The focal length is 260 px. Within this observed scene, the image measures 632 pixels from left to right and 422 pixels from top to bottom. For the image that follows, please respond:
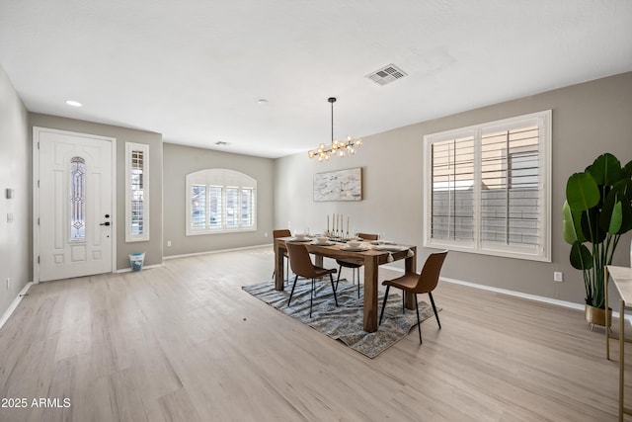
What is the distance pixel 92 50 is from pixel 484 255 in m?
5.39

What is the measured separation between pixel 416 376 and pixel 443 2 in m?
2.78

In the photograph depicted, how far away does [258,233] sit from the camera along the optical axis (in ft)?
26.1

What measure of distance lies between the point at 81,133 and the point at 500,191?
22.4 feet

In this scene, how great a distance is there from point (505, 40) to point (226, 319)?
3884mm

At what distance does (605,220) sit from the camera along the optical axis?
2.48 metres

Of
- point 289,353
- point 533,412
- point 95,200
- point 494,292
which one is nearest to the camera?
point 533,412

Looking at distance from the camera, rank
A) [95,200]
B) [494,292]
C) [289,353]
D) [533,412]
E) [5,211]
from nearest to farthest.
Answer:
1. [533,412]
2. [289,353]
3. [5,211]
4. [494,292]
5. [95,200]

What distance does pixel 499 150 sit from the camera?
12.5 ft

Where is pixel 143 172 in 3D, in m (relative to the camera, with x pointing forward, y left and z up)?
(5.18, 3.41, 0.76)

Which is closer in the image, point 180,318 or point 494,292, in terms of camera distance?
point 180,318

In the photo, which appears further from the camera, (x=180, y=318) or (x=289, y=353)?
(x=180, y=318)

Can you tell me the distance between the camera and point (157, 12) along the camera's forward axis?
2.03 meters

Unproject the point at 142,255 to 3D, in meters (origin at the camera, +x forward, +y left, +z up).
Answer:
(5.00, 3.31, -0.85)

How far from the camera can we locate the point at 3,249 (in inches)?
112

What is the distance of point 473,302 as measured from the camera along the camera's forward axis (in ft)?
11.1

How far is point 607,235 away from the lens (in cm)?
284

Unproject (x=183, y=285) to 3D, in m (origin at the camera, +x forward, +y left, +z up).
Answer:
(4.14, 2.10, -1.17)

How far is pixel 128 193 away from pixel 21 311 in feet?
8.05

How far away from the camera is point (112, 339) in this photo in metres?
2.47

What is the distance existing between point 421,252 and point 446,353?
2.58m

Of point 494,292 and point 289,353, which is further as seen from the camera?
point 494,292

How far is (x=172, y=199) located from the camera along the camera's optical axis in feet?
20.7
